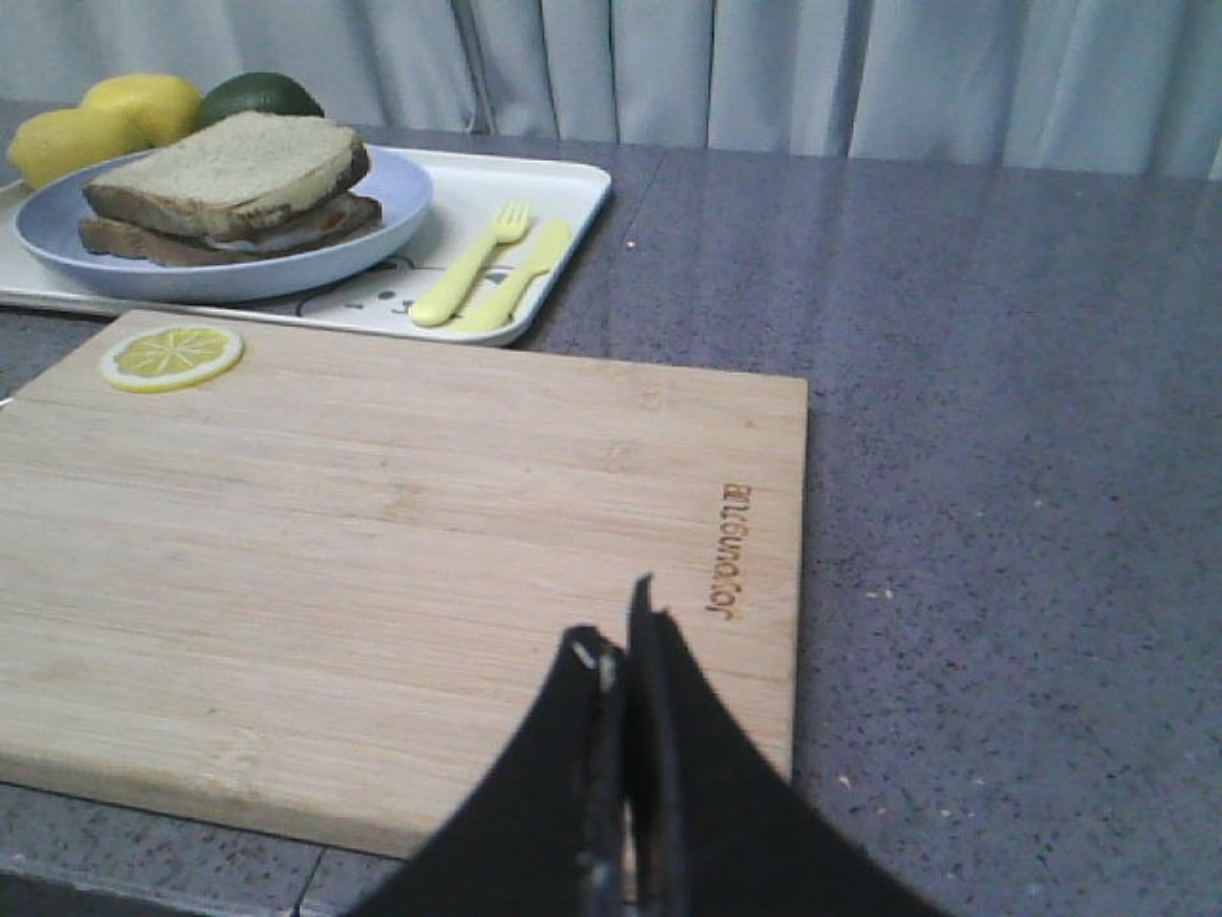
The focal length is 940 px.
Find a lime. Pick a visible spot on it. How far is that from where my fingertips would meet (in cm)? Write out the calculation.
Where the fingertips would meet: at (629, 694), depth ≈ 11.7 cm
Lime: at (256, 90), depth ≈ 63.3 cm
Ahead = object depth − fingertip depth = 63.3 − 11.7 = 51.6 cm
Right of the fingertips ≈ -23.5 cm
Down from the fingertips ≈ -26.3 cm
Straight-line distance = √(ahead² + right² + down²) = √(51.6² + (-23.5)² + (-26.3)²) = 62.5 cm
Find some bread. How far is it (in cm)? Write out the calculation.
Pixel: (252, 170)
Edge pixels: (135, 224), (349, 128)
Span in the image = √((349 − 135)² + (224 − 128)²) = 235 px
True span ≈ 12.3 cm
Distance = focal length × true span ÷ span in the image = 940 × 12.3 ÷ 235 = 49.2 cm
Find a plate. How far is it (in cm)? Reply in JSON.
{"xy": [48, 218], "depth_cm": 53.4}
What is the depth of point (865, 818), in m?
0.255
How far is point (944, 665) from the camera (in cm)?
29.9
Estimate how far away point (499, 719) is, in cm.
26.1
